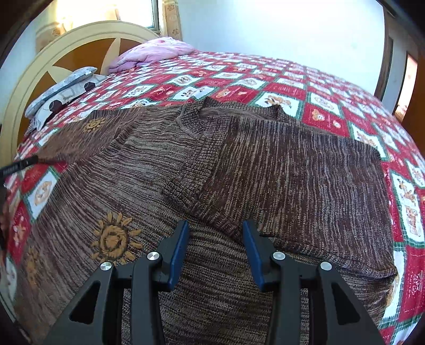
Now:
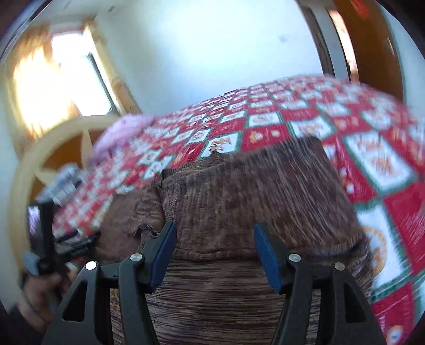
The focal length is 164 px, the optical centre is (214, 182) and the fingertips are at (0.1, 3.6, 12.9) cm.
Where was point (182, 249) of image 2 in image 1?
[222, 213]
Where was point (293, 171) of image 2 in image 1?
[358, 176]
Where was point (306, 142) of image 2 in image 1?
[372, 154]
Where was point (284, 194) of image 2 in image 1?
[350, 195]
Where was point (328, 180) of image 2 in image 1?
[383, 204]
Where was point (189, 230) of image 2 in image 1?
[237, 189]
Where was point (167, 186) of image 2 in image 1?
[211, 117]
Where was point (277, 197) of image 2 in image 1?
[343, 194]
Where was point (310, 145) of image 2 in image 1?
[373, 159]
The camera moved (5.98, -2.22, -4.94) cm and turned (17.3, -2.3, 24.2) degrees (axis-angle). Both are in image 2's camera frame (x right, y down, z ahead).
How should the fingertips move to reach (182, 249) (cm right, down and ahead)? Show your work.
In image 1: (222, 213)
Lens distortion: small
With the camera's turn undone = (222, 213) rotated by (-17.3, 2.3, -24.2) degrees = (254, 259)
Shift in x = 254 - 182 = 72 px
Pixels from centre = 254 - 214 = 40 px
Depth = (focal length × move right - pixels from centre × move ahead) / shift = (164 × 5.98 - 40 × (-4.94)) / 72 = (980.72 - (-197.6)) / 72 = 1178.32 / 72 = 16.4 cm
Right of the camera ≈ -3.4 cm
Down from the camera ≈ 7.2 cm
From the fingertips = (right, down, depth) - fingertips = (-3.4, 7.2, 16.4) - (0.1, 3.6, 12.9) = (-3.5, 3.6, 3.5) cm
Would closing now pinch that exact spot? no
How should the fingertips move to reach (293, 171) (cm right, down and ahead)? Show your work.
In image 1: (358, 176)
Lens distortion: too large to triangulate
Depth ≈ 17.4 cm
Right of the camera ≈ 9.3 cm
Down from the camera ≈ -1.3 cm
From the fingertips = (right, down, depth) - fingertips = (9.3, -1.3, 17.4) - (0.1, 3.6, 12.9) = (9.2, -4.9, 4.5) cm
Would closing now pinch that exact spot? no
